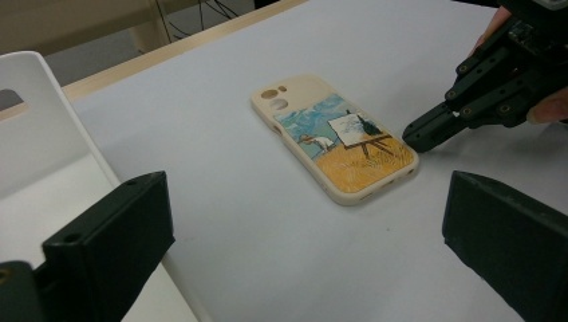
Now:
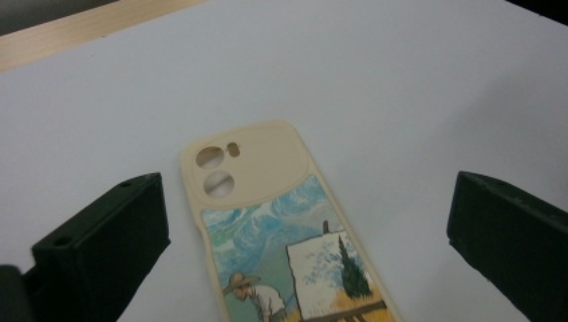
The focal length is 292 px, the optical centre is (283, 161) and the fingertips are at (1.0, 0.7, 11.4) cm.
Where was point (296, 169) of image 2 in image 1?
[323, 92]
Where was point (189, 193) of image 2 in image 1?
[262, 110]
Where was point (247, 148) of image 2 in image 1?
[290, 87]
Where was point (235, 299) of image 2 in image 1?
[305, 144]
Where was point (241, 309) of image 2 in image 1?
[310, 147]
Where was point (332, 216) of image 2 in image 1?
[350, 107]
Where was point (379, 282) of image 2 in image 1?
[385, 128]
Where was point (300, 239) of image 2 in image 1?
[335, 117]
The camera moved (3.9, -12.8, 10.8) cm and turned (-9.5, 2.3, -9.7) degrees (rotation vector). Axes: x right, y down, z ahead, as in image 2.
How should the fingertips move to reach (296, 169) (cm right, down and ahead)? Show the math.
In image 1: (323, 92)
Lens distortion: small
Without the rotation = (323, 92) rotated by (9.5, -2.3, 9.7) degrees = (329, 46)
Disparity in y = 46 - 169 = -123 px
Pixels from centre = 46 - 161 = -115 px
Depth = (focal length * move down - pixels from centre * move ahead) / disparity = (292 * (-12.8) - (-115) * 10.8) / (-123) = (-3737.6 - (-1242)) / (-123) = -2495.6 / (-123) = 20.3 cm
Right of the camera = (x - centre x) * depth / focal length = (296 - 283) * 20.3 / 292 = 0.9 cm
Down from the camera = (y - centre y) * depth / focal length = (169 - 161) * 20.3 / 292 = 0.6 cm
Offset = (right, down, depth) - fingertips = (0.9, 0.6, 20.3) - (1.0, 0.7, 11.4) = (-0.1, -0.1, 8.9) cm
Between the fingers? no
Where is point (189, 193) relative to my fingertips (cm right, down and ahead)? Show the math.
In image 1: (262, 110)
Lens distortion: small
Without the rotation = (262, 110) rotated by (9.5, -2.3, 9.7) degrees = (263, 54)
Disparity in y = 54 - 193 = -139 px
Pixels from centre = 54 - 161 = -107 px
Depth = (focal length * move down - pixels from centre * move ahead) / disparity = (292 * (-12.8) - (-107) * 10.8) / (-139) = (-3737.6 - (-1155.6)) / (-139) = -2582 / (-139) = 18.6 cm
Right of the camera = (x - centre x) * depth / focal length = (189 - 283) * 18.6 / 292 = -6.0 cm
Down from the camera = (y - centre y) * depth / focal length = (193 - 161) * 18.6 / 292 = 2.0 cm
Offset = (right, down, depth) - fingertips = (-6.0, 2.0, 18.6) - (1.0, 0.7, 11.4) = (-7.0, 1.3, 7.2) cm
Between the fingers? no
